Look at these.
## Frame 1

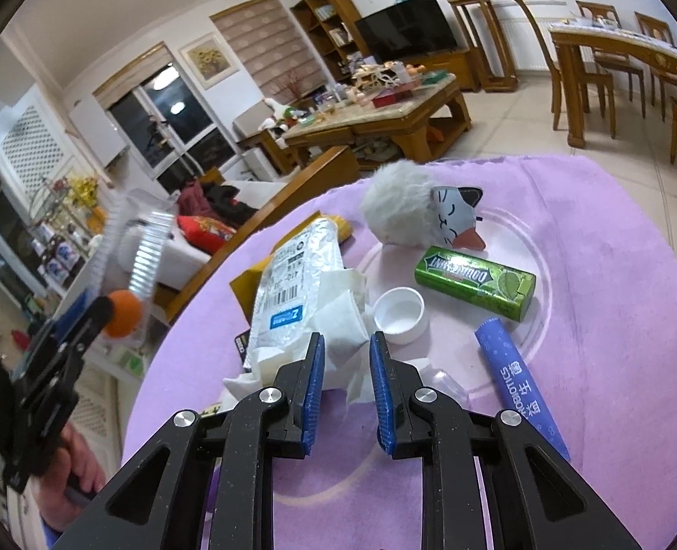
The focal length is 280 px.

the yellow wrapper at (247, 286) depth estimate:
239 mm
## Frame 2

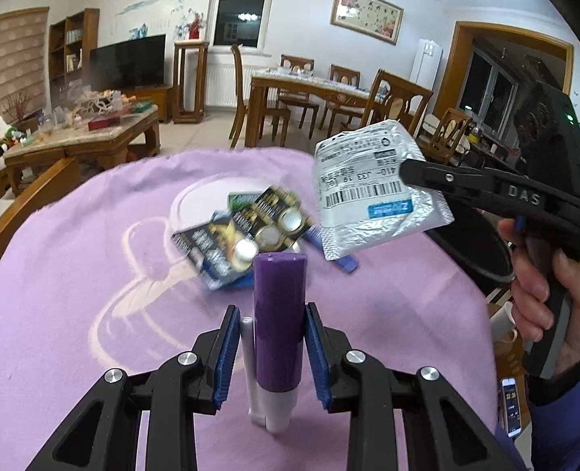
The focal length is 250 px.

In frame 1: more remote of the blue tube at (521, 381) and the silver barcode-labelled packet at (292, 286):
The silver barcode-labelled packet
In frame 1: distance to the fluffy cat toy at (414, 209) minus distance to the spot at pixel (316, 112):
-2053 mm
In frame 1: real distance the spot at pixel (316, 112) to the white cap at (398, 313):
2551 mm
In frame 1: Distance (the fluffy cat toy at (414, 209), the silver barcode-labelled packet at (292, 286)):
99 mm
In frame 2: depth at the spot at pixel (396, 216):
157 mm
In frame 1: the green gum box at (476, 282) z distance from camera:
160 mm
